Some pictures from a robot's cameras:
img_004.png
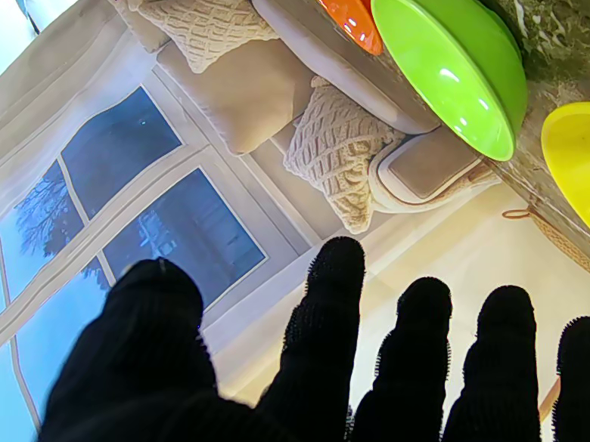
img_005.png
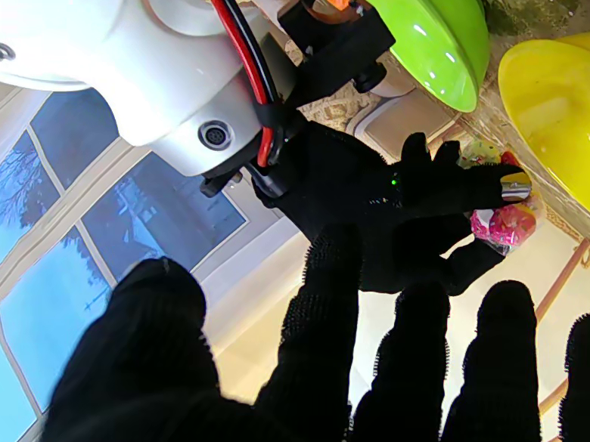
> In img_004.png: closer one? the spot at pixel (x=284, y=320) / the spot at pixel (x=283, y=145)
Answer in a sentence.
The nearer one is the spot at pixel (x=284, y=320).
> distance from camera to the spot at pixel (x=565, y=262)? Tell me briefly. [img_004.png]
Roughly 49.7 cm.
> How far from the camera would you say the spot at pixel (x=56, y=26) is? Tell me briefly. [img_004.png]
Looks like 97.1 cm.
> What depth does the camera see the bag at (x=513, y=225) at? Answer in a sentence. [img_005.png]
I'd estimate 18.5 cm.
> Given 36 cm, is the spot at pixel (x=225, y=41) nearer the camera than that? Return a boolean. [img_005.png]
true
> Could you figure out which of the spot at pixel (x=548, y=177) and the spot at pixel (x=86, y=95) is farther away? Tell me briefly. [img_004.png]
Looks like the spot at pixel (x=86, y=95).
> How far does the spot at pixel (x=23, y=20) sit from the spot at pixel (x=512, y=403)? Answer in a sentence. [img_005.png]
It's about 17.6 cm.
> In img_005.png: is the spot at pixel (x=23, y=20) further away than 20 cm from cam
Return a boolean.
false
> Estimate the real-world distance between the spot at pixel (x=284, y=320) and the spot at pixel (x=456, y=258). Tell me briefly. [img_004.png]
~24.7 cm
